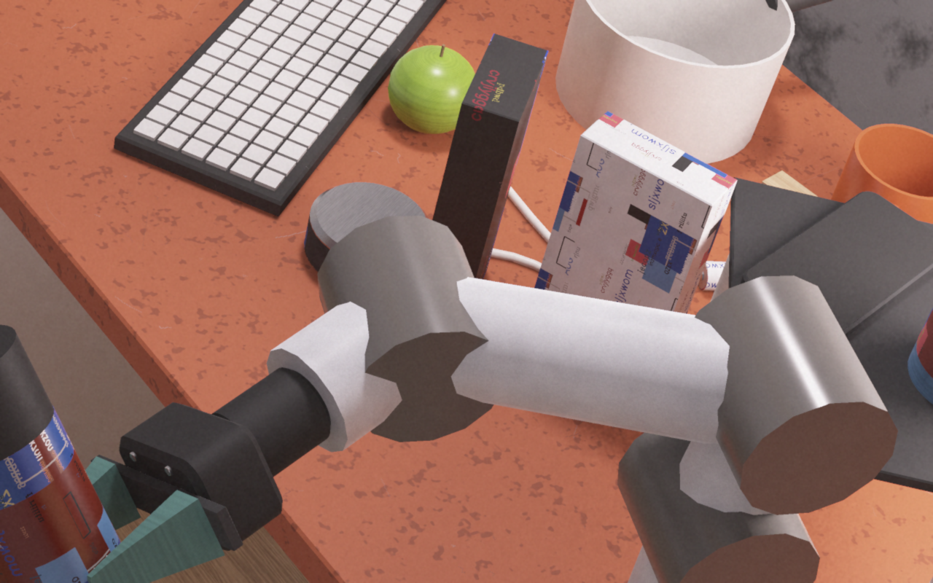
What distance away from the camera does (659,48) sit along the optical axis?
167.2 cm

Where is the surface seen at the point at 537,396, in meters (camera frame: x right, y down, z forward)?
(0.035, 0.052, 0.997)

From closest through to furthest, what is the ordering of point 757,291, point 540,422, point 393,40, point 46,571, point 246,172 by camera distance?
point 46,571
point 757,291
point 540,422
point 246,172
point 393,40

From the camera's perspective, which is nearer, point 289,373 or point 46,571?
point 46,571

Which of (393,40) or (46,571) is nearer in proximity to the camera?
(46,571)

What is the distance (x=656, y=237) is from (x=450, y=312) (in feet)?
0.98

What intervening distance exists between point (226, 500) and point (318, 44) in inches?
26.80

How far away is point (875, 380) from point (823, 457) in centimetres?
22.8

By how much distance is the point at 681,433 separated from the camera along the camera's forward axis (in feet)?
3.23

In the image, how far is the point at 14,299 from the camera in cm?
203.0

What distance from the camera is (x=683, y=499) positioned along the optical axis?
1.01 m

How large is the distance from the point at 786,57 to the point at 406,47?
2.052ft

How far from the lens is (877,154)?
1531mm

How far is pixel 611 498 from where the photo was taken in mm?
1287

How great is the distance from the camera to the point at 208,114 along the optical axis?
1466 millimetres

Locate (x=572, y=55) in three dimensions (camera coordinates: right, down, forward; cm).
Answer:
(8.2, -18.2, 156.7)

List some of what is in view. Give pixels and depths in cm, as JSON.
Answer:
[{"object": "phone", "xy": [856, 258], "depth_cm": 124.1}]

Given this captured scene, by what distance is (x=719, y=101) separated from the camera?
1528mm
